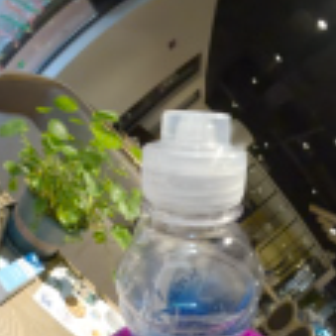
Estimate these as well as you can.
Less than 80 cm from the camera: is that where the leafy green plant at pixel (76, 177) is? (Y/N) Y
